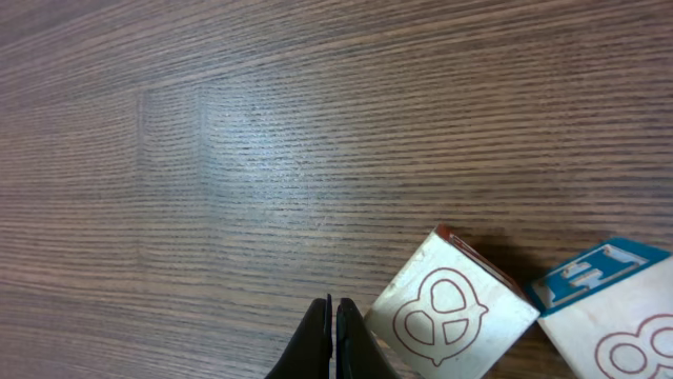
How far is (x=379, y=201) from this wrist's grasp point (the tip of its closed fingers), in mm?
42

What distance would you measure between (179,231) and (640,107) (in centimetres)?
16.8

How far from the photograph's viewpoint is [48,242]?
18.0 centimetres

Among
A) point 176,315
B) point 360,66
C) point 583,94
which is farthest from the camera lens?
point 176,315

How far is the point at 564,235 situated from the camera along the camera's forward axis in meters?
0.10

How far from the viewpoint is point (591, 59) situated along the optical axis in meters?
0.10

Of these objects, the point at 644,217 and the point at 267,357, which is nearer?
the point at 644,217

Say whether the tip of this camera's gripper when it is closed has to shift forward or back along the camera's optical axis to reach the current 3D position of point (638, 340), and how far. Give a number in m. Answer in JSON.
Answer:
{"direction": "back", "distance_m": 0.025}

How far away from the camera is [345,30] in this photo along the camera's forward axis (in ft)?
0.41

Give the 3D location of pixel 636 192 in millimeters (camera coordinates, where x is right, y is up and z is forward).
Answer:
(84, -1, 94)

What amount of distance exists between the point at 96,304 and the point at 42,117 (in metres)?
0.11

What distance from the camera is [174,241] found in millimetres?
150

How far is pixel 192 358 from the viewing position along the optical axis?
146mm

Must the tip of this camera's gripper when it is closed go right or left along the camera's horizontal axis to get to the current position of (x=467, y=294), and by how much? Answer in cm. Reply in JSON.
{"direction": "right", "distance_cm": 3.2}

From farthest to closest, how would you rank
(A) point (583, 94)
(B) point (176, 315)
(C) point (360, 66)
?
(B) point (176, 315)
(C) point (360, 66)
(A) point (583, 94)

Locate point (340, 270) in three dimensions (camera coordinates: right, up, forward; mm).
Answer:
(3, -29, 123)

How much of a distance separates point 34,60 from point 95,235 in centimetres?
10.7

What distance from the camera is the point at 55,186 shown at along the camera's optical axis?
179mm

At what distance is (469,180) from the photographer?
109 mm

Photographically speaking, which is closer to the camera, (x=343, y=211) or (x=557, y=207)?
(x=557, y=207)

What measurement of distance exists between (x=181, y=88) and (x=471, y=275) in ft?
0.45

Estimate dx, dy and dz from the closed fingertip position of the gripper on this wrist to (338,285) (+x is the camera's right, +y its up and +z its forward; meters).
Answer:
(0.002, 0.000, 0.029)

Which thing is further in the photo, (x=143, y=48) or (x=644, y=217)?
(x=143, y=48)

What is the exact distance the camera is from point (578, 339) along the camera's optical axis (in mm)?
73

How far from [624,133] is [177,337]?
17.9 centimetres

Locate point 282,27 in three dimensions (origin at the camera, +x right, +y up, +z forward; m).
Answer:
(-0.020, 0.063, 0.133)

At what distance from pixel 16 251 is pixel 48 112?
3.16 inches
